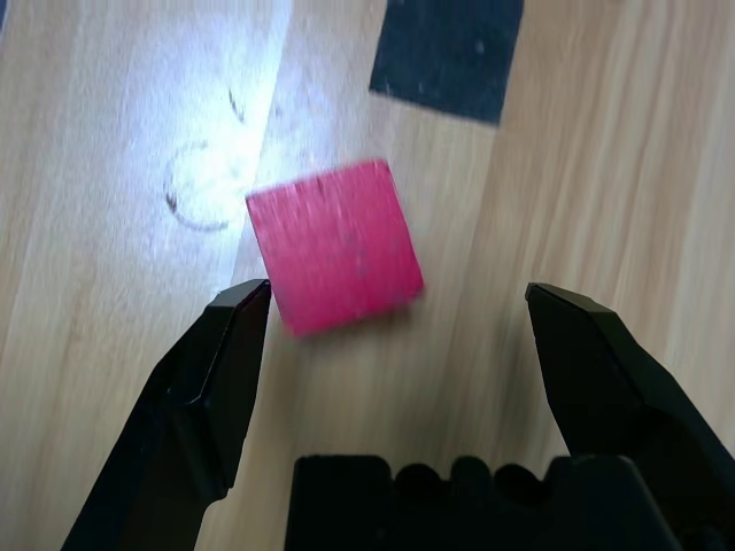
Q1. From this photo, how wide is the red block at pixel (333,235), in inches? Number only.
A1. 1.5

